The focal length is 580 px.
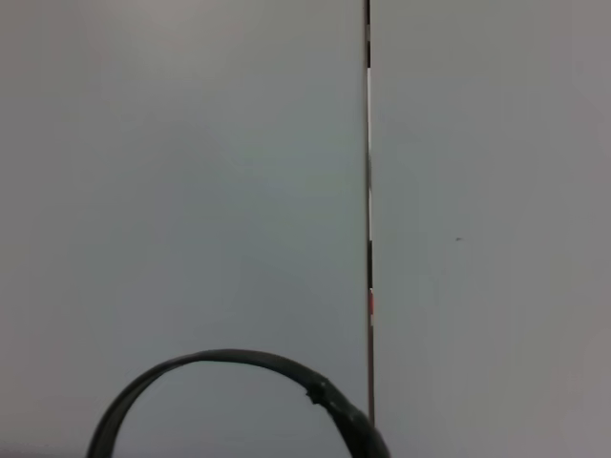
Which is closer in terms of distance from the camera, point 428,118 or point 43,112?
point 428,118

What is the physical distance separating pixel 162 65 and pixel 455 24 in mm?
271

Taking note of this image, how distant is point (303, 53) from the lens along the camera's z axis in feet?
1.731

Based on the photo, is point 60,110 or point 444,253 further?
point 60,110

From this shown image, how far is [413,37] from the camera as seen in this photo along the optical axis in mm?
511

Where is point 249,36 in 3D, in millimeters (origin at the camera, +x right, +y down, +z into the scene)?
(-58, -180, 539)

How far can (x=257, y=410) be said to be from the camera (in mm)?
519

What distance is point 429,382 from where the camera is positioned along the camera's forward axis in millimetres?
491

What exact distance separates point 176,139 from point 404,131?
8.38 inches

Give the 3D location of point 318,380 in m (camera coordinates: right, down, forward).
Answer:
(0.006, 0.132, 0.509)

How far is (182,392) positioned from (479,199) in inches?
12.47

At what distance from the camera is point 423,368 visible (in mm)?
492

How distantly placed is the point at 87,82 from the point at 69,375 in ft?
0.929

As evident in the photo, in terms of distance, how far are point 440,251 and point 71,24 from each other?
418 millimetres

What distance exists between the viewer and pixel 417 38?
51.0cm

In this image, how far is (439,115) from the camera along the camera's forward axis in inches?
19.67

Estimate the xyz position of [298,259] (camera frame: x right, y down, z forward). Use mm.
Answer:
(-12, 26, 518)

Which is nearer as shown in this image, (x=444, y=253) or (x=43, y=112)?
(x=444, y=253)

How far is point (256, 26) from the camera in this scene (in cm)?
53.9

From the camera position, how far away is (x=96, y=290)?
55.6 cm

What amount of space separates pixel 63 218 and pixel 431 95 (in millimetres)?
366
